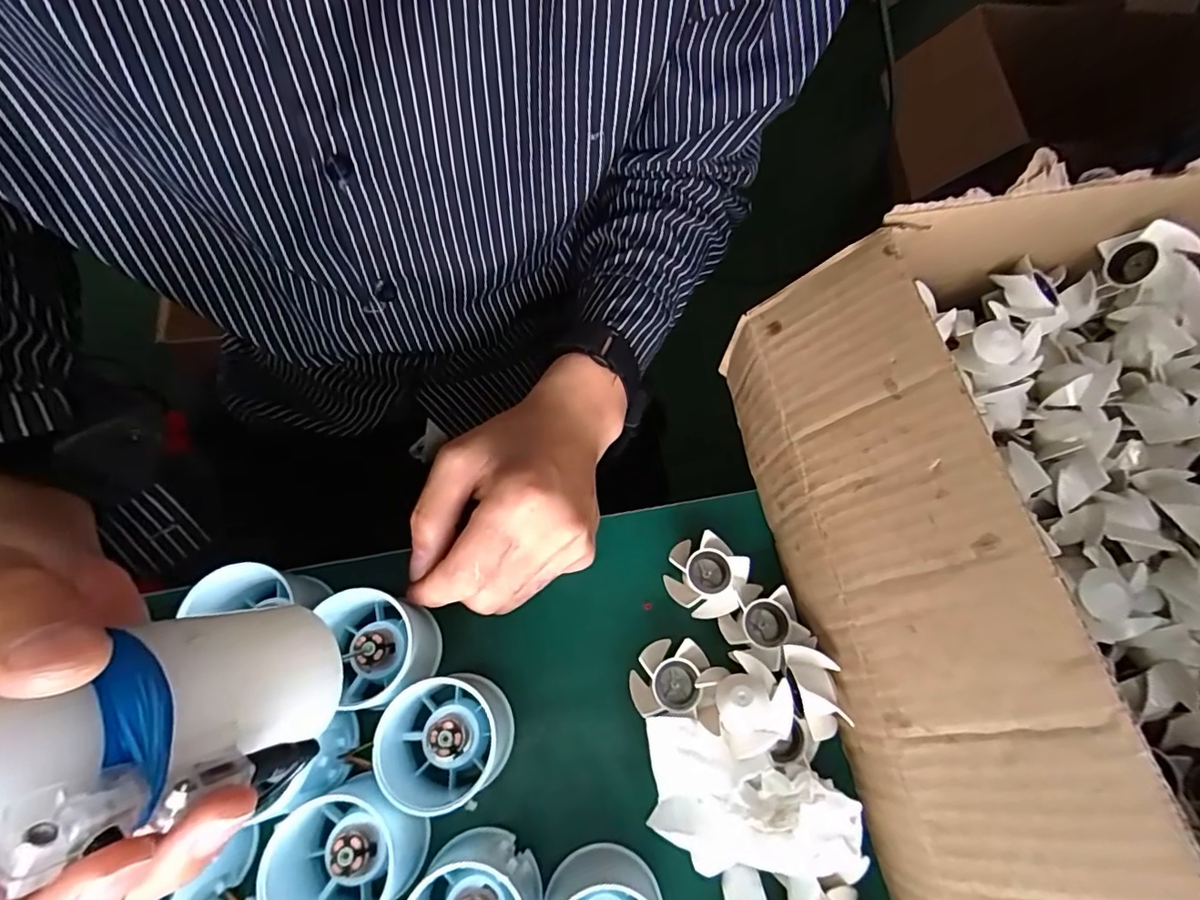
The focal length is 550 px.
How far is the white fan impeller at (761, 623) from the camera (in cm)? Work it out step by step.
Edges: (723, 637), (792, 600)
Actual size ~ 4.1 cm
Apparent size = sqrt((792 - 723)**2 + (637 - 600)**2) = 78 px
Distance = focal length * actual size / apparent size = 550 * 4.1 / 78 = 28.9 cm
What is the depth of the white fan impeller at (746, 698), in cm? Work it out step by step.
Edges: (743, 651), (743, 759)
Actual size ~ 5.2 cm
Apparent size = 759 - 651 = 108 px
Distance = focal length * actual size / apparent size = 550 * 5.2 / 108 = 26.5 cm
